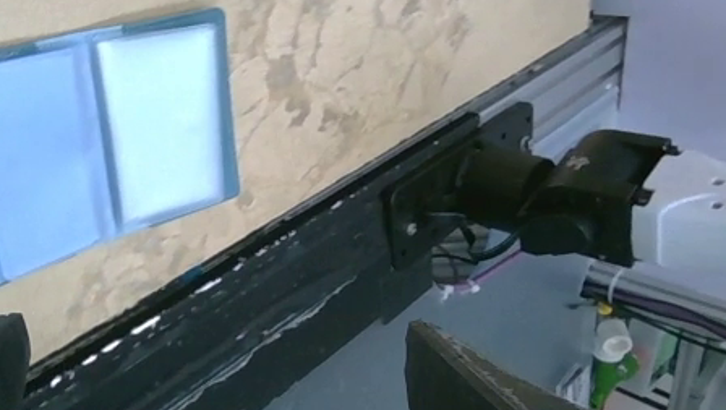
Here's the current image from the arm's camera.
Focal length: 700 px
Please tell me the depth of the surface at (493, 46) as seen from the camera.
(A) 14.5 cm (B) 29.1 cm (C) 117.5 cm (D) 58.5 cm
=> (D) 58.5 cm
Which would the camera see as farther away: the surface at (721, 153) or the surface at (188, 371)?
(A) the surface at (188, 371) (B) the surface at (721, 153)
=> (B) the surface at (721, 153)
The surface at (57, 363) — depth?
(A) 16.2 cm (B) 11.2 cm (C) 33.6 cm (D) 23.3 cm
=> (C) 33.6 cm
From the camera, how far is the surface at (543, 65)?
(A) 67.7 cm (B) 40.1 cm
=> (A) 67.7 cm
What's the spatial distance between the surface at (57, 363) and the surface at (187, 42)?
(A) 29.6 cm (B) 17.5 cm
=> (B) 17.5 cm
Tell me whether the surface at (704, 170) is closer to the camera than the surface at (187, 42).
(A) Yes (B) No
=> (B) No
